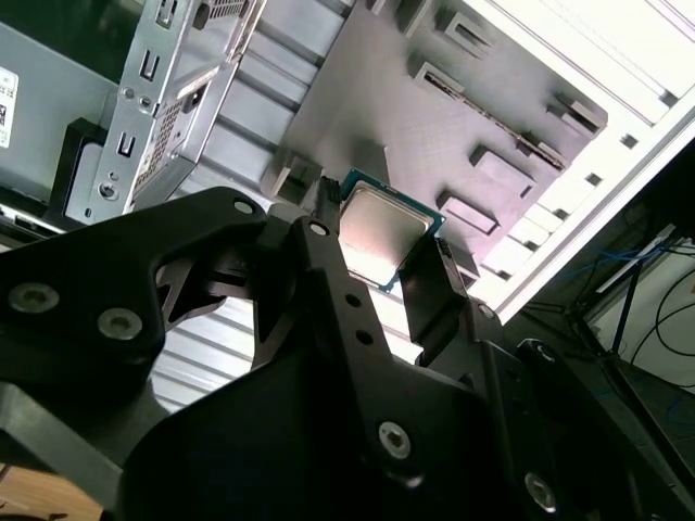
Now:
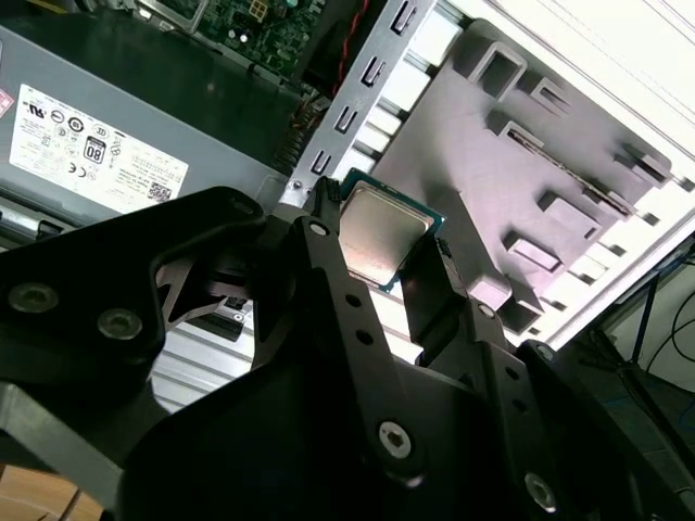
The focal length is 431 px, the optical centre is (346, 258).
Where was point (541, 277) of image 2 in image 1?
[479, 241]
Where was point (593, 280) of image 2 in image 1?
[537, 246]
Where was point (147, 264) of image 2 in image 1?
on the gripper
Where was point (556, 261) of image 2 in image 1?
[493, 223]
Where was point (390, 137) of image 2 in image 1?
[306, 85]
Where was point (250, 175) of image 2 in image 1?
[88, 91]
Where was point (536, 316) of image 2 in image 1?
[472, 281]
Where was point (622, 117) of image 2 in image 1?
[553, 63]
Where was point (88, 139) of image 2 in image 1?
out of view
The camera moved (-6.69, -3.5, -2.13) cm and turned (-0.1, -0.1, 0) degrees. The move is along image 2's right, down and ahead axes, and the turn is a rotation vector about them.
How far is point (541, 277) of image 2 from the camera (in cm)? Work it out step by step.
Match in image 1: (479, 241)
Lens distortion: small
With the camera's turn undone = (479, 241) rotated by (0.1, 0.1, 0) degrees = (480, 240)
Parallax in x = 480 − 541 = -61 px
Pixels from centre = 480 − 346 = 134 px
Depth = (focal length × move right − pixels from centre × move ahead) / parallax = (431 × (-6.69) − 134 × (-2.13)) / (-61) = (-2883.39 − (-285.42)) / (-61) = -2597.97 / (-61) = 42.6 cm
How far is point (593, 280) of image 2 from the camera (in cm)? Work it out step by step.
Match in image 1: (537, 246)
Lens distortion: small
With the camera's turn undone = (537, 246) rotated by (0.1, 0.1, 0) degrees = (538, 245)
Parallax in x = 538 − 593 = -55 px
Pixels from centre = 538 − 346 = 192 px
Depth = (focal length × move right − pixels from centre × move ahead) / parallax = (431 × (-6.69) − 192 × (-2.13)) / (-55) = (-2883.39 − (-408.96)) / (-55) = -2474.43 / (-55) = 45.0 cm
